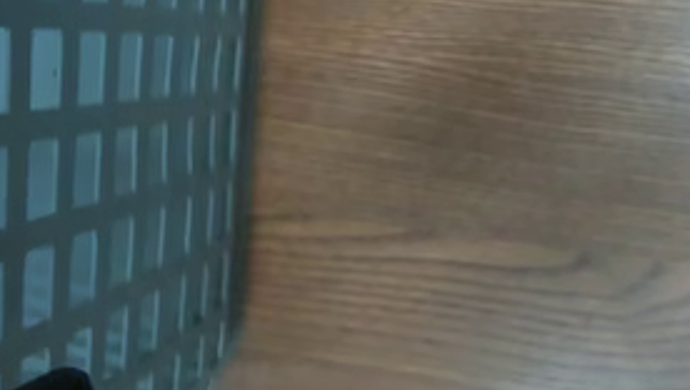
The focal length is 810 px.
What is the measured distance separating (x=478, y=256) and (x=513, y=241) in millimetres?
21

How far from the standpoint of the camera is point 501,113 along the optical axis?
16.57 inches

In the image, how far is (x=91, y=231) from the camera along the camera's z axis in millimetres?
343

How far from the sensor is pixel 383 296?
1.527 feet

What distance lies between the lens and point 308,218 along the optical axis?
477 millimetres

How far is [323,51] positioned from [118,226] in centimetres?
15.4

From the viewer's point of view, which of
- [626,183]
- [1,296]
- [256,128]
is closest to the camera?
[1,296]

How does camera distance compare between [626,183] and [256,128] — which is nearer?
[626,183]

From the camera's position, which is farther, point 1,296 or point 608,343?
point 608,343

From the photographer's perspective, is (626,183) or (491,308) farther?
(491,308)

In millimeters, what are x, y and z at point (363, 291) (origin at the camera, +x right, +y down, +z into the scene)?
(13, 53, 470)

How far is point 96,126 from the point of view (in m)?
0.334

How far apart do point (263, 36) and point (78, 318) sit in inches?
7.65

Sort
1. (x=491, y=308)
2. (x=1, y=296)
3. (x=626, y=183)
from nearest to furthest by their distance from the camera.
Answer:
(x=1, y=296) < (x=626, y=183) < (x=491, y=308)

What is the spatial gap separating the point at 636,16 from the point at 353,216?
0.189 m

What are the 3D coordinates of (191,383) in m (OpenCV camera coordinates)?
(-0.075, 0.095, 0.449)

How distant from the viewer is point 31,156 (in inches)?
11.78

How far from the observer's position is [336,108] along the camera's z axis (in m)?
0.460

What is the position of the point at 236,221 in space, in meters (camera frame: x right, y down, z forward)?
(-0.057, 0.014, 0.476)

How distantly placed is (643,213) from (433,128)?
12.0 centimetres

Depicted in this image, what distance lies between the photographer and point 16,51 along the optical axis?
282 millimetres

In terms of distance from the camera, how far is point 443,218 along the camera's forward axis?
1.454 feet

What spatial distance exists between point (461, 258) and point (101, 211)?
185mm
